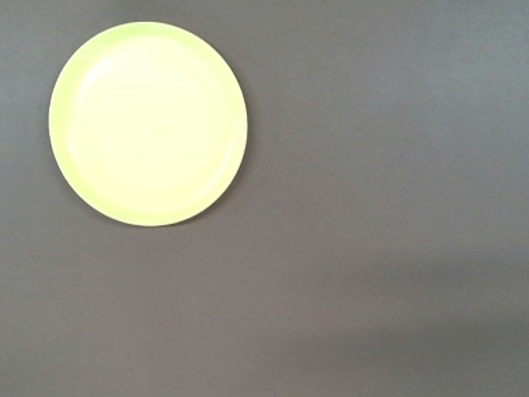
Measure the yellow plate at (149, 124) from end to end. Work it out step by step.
Physical size ≈ 18.7 cm
Edges: (76, 52), (220, 196)
Size in pixels = sqrt((220 - 76)^2 + (196 - 52)^2) = 204 px
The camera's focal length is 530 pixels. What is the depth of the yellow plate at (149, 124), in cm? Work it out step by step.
Depth = focal length * physical size / size in pixels = 530 * 18.7 / 204 = 48.6 cm
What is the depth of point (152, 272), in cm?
53.7
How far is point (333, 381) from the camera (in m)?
0.564
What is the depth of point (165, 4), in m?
0.484
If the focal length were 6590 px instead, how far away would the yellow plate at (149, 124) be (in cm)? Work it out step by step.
Depth = focal length * physical size / size in pixels = 6590 * 18.7 / 204 = 604.1 cm
